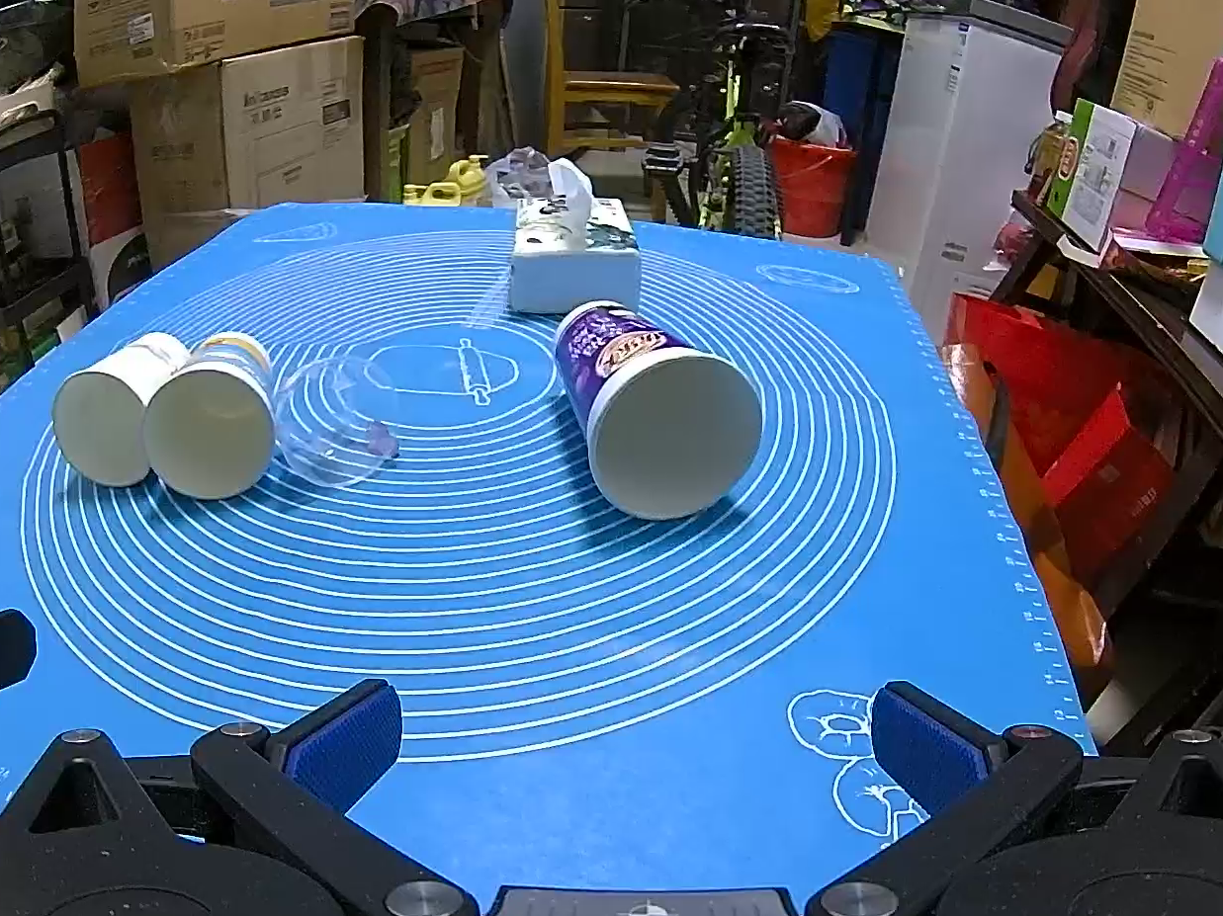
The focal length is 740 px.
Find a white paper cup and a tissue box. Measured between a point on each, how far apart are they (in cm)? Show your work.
White paper cup: at (97, 414), depth ≈ 29.6 cm
Tissue box: at (559, 276), depth ≈ 48.4 cm
Offset across the image ≈ 24.5 cm
Depth offset = 48.4 − 29.6 = 18.8 cm
Straight-line distance = √(offset across the image² + depth offset²) = √(24.5² + 18.8²) = 30.9 cm
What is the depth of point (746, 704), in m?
0.266
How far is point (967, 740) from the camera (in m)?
0.097
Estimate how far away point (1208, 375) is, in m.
0.574
